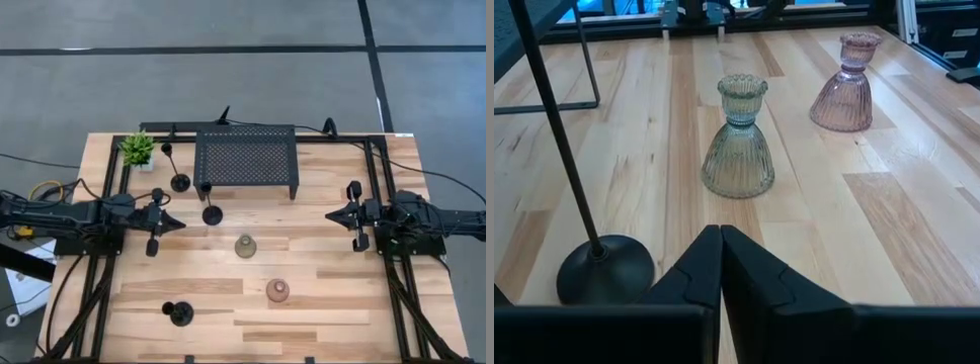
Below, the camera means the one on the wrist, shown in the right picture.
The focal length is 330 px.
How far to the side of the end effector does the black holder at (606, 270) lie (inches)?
left 2.7

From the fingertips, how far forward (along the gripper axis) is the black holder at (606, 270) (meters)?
0.097

